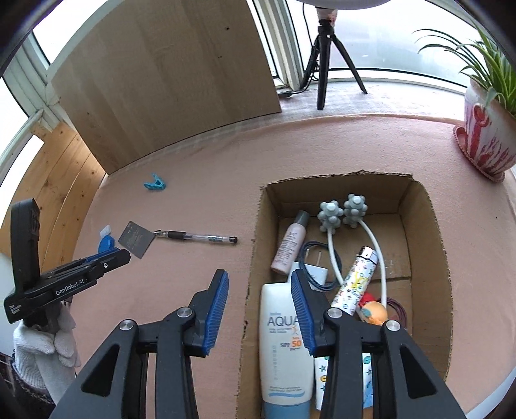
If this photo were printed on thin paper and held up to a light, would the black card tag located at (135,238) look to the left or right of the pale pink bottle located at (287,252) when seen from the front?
left
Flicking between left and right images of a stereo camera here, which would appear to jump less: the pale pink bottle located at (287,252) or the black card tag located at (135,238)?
the black card tag
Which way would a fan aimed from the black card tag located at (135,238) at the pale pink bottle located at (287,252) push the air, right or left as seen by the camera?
right
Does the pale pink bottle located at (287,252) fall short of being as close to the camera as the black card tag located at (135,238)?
no
